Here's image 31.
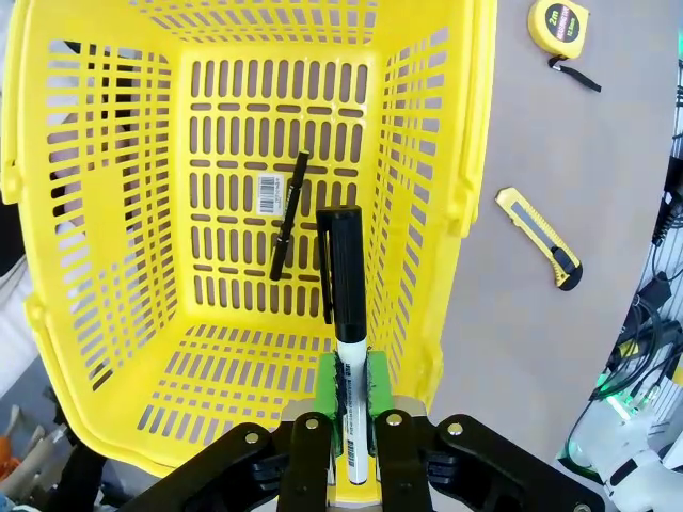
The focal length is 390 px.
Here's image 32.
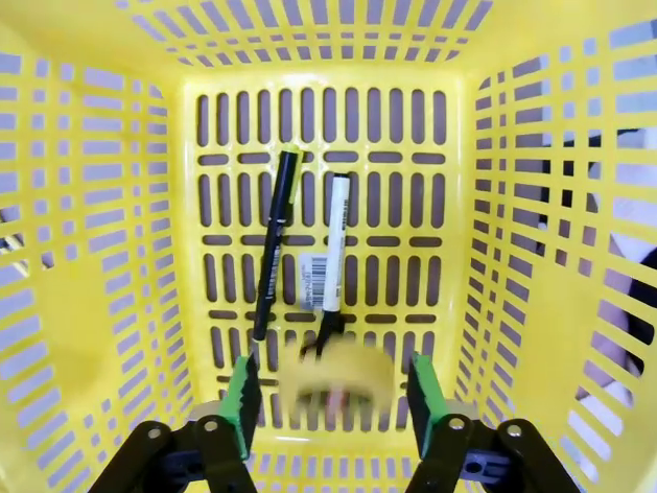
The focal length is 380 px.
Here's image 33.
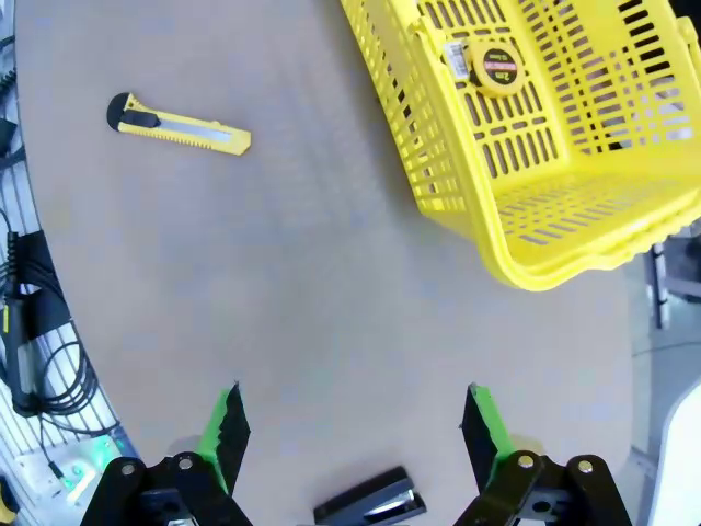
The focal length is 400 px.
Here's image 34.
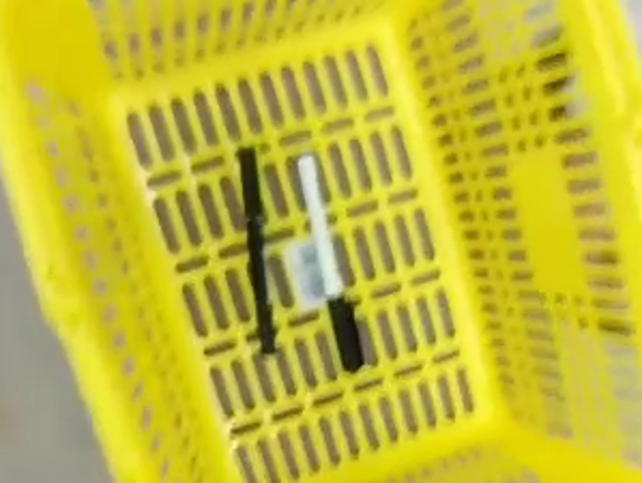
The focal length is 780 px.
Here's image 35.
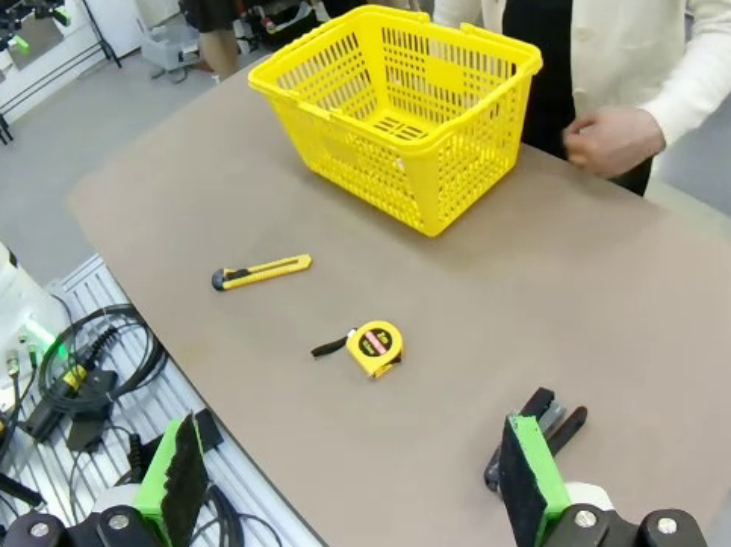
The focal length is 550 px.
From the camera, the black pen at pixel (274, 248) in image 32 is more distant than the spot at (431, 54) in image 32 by 0.039m.
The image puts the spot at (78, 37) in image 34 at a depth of 0.341m.
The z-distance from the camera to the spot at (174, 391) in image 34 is 0.412m.
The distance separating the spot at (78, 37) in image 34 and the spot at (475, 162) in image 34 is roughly 0.230m.
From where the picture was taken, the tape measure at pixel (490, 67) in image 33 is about 0.327m away.
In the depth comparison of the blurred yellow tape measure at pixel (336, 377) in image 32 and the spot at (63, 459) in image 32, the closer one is the spot at (63, 459) in image 32.
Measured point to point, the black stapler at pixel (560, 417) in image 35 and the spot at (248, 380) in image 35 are 0.360m apart.
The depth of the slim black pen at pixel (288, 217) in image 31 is 0.347m.
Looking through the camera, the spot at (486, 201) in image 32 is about 0.204m away.
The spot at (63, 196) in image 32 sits 0.139m from the camera.
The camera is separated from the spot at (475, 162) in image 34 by 0.445m.
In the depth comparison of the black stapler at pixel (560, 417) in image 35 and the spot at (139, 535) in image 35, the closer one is the spot at (139, 535) in image 35.
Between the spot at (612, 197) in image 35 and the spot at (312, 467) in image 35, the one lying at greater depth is the spot at (612, 197) in image 35.
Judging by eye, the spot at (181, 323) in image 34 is 0.461m from the camera.
